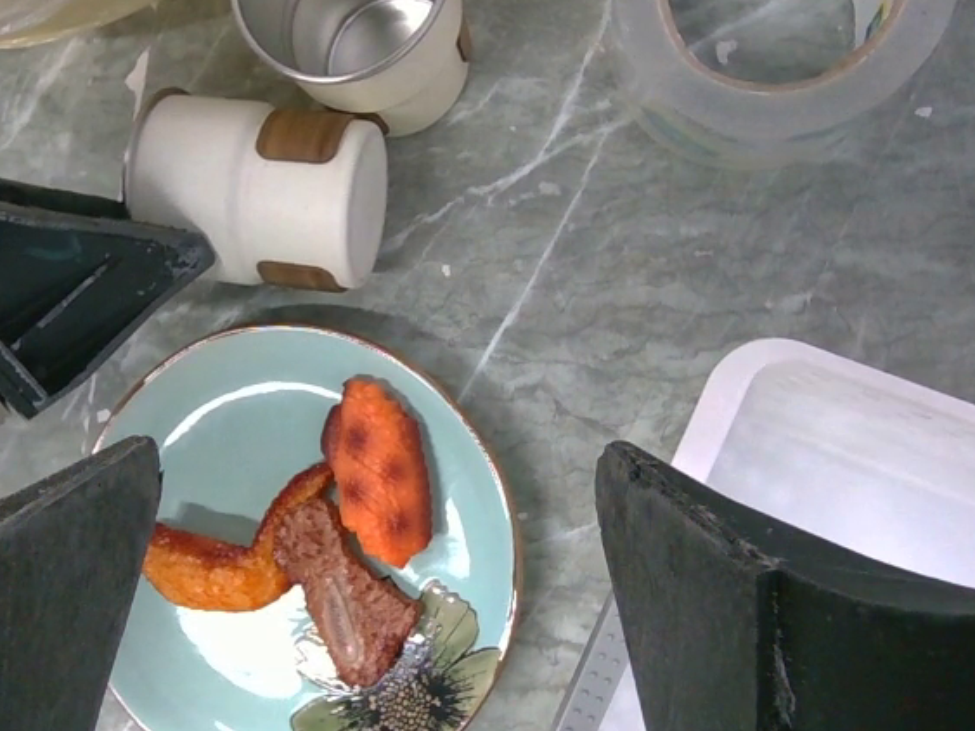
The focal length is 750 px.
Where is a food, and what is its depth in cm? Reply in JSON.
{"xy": [373, 433], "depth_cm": 30.0}
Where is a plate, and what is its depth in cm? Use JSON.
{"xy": [220, 685], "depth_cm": 33.2}
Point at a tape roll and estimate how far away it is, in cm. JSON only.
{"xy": [735, 122], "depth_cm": 25.7}
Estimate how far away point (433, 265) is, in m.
0.324
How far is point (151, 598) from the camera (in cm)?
33.7
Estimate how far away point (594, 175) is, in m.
0.310
